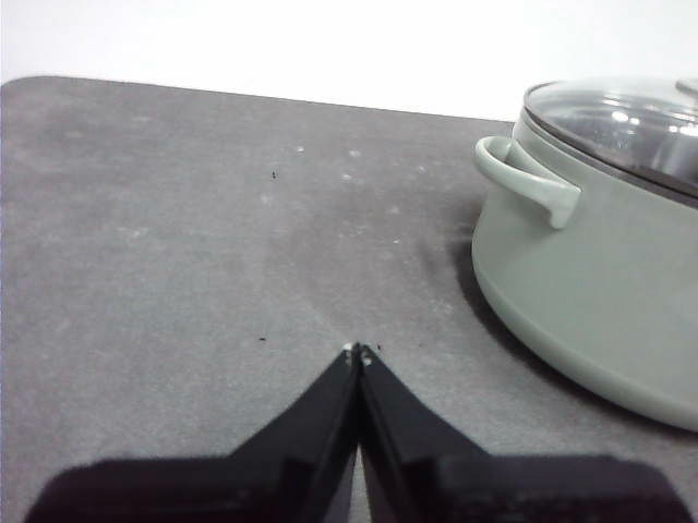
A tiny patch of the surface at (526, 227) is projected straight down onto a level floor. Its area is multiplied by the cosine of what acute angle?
82 deg
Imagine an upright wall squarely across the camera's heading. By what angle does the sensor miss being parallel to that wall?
33 deg
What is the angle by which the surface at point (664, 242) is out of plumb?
6 deg
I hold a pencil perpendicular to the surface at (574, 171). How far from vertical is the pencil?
78 deg
